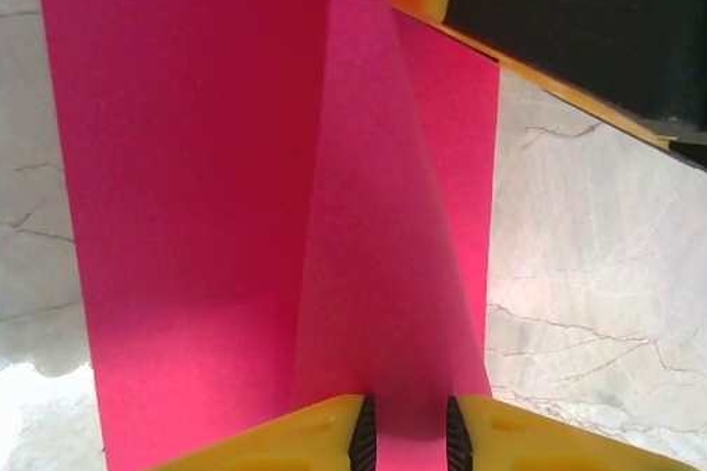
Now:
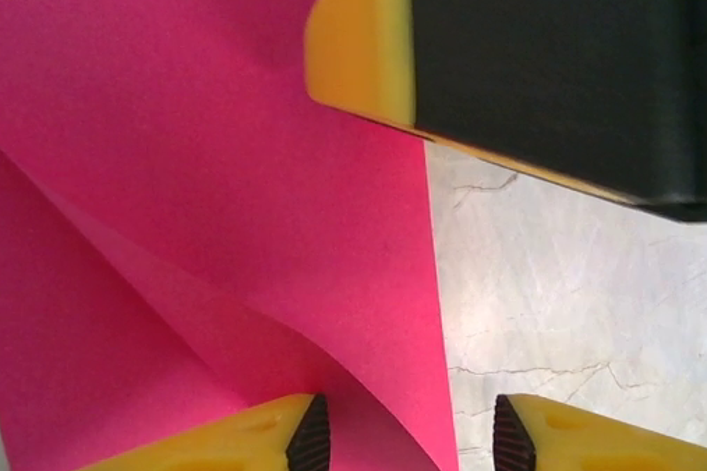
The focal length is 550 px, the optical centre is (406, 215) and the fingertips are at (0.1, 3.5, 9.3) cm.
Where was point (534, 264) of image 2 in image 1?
[596, 221]
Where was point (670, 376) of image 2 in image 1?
out of view
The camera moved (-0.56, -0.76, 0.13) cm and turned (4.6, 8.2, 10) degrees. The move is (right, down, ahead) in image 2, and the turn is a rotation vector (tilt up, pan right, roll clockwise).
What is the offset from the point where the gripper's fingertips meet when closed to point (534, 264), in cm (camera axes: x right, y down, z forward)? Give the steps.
Same point in image 1: (596, 221)
Lens distortion: small
Corrected for the turn = (596, 221) rotated by (-4.6, -8.2, -10) degrees = (514, 239)
Shift in y = 239 - 264 = -25 px
Pixels from centre = 239 - 215 = 24 px
Depth = (focal length · move down - pixels from centre · move ahead) / shift = (550 · (-0.76) - 24 · 0.13) / (-25) = (-418 - 3.12) / (-25) = -421.12 / (-25) = 16.8 cm
Right of the camera = (x - centre x) · depth / focal length = (534 - 406) · 16.8 / 550 = 3.9 cm
Down from the camera = (y - centre y) · depth / focal length = (264 - 215) · 16.8 / 550 = 1.5 cm
Offset = (right, down, depth) - fingertips = (3.9, 1.5, 16.8) - (0.1, 3.5, 9.3) = (3.8, -2.0, 7.5) cm
Would closing now pinch that exact spot? no
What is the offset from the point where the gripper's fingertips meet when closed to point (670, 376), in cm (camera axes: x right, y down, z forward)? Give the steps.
Same point in image 1: out of view, so can't triangulate
Depth by eye ≈ 23.6 cm
Right of the camera ≈ 11.5 cm
Down from the camera ≈ 7.0 cm
Offset = (right, down, depth) - fingertips = (11.5, 7.0, 23.6) - (0.1, 3.5, 9.3) = (11.4, 3.5, 14.3) cm
Would closing now pinch that exact spot? no
